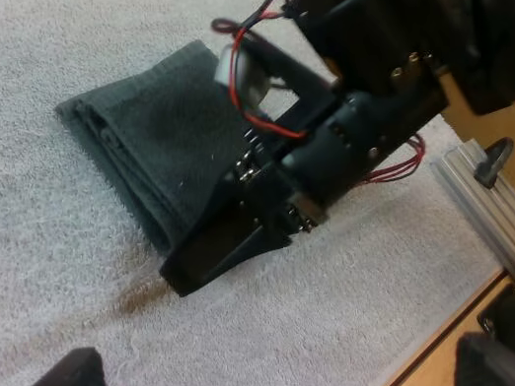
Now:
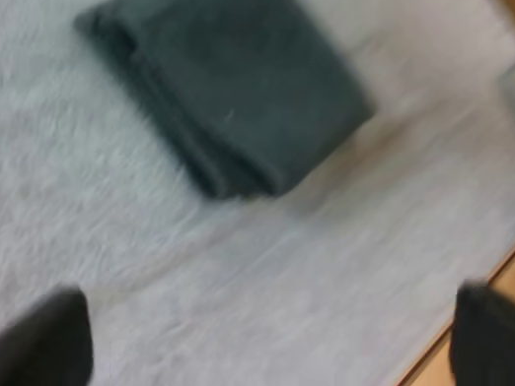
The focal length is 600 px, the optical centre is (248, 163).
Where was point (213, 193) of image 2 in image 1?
[167, 247]
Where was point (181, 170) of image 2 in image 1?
[138, 229]
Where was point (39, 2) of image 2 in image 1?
[29, 95]
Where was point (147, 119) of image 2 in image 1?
[111, 189]
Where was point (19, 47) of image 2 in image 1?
[10, 129]
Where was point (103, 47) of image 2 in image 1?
[79, 130]
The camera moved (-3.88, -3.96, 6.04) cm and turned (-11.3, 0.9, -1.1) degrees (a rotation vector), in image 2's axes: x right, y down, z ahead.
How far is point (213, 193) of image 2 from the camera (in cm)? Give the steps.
Match in image 1: (167, 247)
Lens distortion: small
Without the rotation = (167, 247) rotated by (11.3, -0.9, 1.1) degrees = (158, 126)
Disparity in y = 126 − 193 = -67 px
Pixels from centre = 126 − 163 = -37 px
Depth = (focal length × move down − pixels from centre × move ahead) ÷ disparity = (600 × (-3.96) − (-37) × 6.04) ÷ (-67) = (-2376 − (-223.48)) ÷ (-67) = -2152.52 ÷ (-67) = 32.1 cm
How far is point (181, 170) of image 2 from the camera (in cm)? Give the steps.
Match in image 1: (138, 229)
Lens distortion: small
Without the rotation = (138, 229) rotated by (11.3, -0.9, 1.1) degrees = (128, 108)
Disparity in y = 108 − 170 = -62 px
Pixels from centre = 108 − 163 = -55 px
Depth = (focal length × move down − pixels from centre × move ahead) ÷ disparity = (600 × (-3.96) − (-55) × 6.04) ÷ (-62) = (-2376 − (-332.2)) ÷ (-62) = -2043.8 ÷ (-62) = 33.0 cm
